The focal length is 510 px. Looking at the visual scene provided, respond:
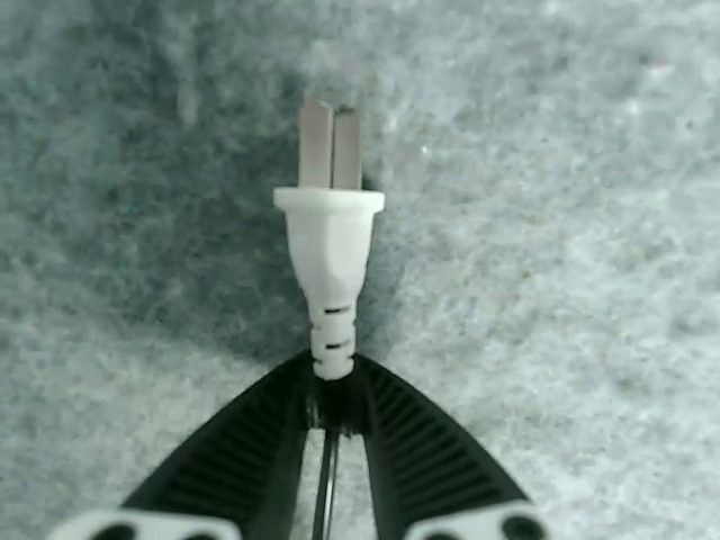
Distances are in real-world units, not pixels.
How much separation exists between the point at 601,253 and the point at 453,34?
2.17 inches

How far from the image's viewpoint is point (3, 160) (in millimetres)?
108

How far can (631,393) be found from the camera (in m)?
0.119

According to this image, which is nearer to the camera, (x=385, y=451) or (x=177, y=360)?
(x=385, y=451)

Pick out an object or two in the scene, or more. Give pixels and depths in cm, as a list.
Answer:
- white two-prong plug [329, 253]: 9.3 cm

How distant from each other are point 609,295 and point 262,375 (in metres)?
0.080

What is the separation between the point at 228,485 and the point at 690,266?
0.338 feet

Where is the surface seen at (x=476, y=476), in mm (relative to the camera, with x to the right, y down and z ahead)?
(18, 35, 86)

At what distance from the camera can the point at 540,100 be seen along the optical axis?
103 mm

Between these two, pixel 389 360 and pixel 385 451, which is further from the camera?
pixel 389 360

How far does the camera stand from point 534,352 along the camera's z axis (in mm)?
116

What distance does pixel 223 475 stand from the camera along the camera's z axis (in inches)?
3.36

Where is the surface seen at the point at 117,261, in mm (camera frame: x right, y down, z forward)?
(-56, -2, 113)

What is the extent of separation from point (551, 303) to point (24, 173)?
118mm

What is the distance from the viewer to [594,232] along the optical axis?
10.9cm

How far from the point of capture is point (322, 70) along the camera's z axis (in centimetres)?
10.2

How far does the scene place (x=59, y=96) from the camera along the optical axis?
0.104 metres
